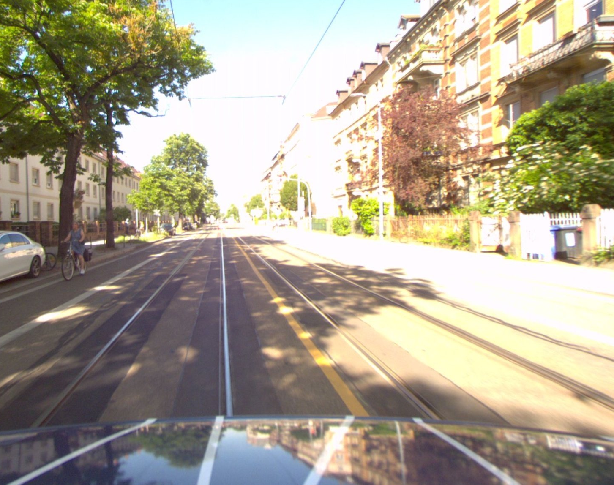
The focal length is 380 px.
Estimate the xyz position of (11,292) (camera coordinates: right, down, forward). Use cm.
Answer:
(-760, 134, 852)

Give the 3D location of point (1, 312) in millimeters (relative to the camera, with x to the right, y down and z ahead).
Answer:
(-6081, 1442, 6554)

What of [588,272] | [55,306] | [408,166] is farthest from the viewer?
[408,166]

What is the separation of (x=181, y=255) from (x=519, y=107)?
19.2 metres

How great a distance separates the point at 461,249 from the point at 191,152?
157ft

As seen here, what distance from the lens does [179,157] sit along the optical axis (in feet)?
173

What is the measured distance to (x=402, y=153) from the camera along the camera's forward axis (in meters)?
21.1

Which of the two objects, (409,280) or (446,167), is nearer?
(409,280)

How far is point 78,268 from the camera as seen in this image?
10350 millimetres

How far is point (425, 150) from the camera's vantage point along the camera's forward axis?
23.3 m

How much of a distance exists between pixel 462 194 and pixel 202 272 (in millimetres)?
20832

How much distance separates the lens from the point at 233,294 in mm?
8370

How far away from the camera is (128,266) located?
1371cm

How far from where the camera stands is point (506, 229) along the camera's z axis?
16.5 metres

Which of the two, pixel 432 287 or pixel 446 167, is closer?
pixel 432 287

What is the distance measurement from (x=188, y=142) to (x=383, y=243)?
4039 centimetres

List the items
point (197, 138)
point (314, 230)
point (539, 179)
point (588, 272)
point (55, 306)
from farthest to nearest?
point (197, 138)
point (314, 230)
point (539, 179)
point (588, 272)
point (55, 306)

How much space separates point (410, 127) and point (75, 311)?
18.2m

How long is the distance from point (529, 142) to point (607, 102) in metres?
2.84

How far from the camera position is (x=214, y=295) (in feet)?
27.3

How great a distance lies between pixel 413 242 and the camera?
2107 cm

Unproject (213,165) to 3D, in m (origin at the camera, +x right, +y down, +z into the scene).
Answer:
(-14.75, -11.73, 56.60)

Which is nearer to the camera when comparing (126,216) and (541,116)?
(541,116)
